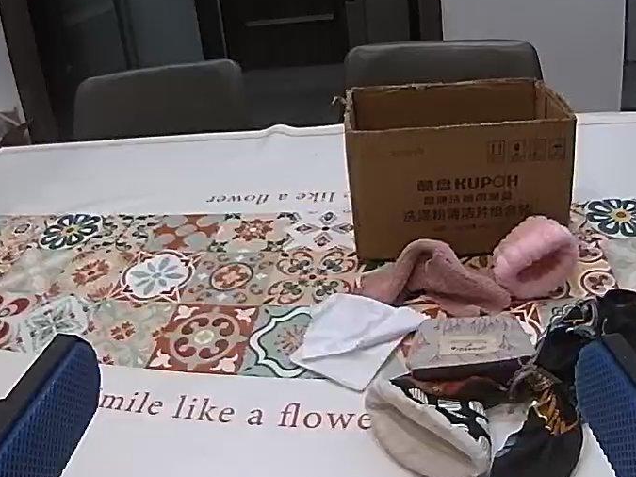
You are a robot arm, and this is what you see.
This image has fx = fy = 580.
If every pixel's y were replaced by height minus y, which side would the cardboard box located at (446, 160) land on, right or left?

right

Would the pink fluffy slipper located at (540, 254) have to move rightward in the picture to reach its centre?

no

